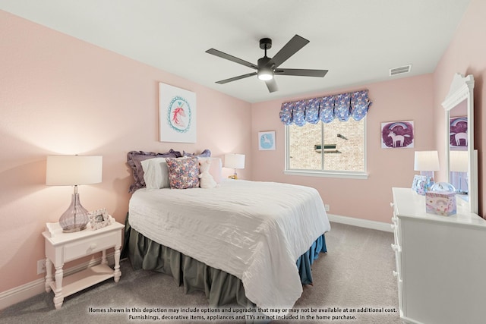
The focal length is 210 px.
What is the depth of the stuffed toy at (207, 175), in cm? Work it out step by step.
Edges: (205, 158), (209, 188)
True span ~ 38.7 cm
Apparent span = sqrt((209 - 205)**2 + (188 - 158)**2) = 30 px
Distance from the camera = focal length * true span / apparent span = 210 * 38.7 / 30 = 270.9 cm
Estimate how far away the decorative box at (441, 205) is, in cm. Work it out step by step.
Edges: (425, 203), (456, 203)
True span ~ 21.0 cm
Apparent span = 456 - 425 = 31 px
Distance from the camera = focal length * true span / apparent span = 210 * 21.0 / 31 = 142.3 cm
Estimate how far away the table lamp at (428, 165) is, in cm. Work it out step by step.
Edges: (433, 150), (433, 179)
True span ~ 32.2 cm
Apparent span = 179 - 150 = 29 px
Distance from the camera = focal length * true span / apparent span = 210 * 32.2 / 29 = 233.2 cm
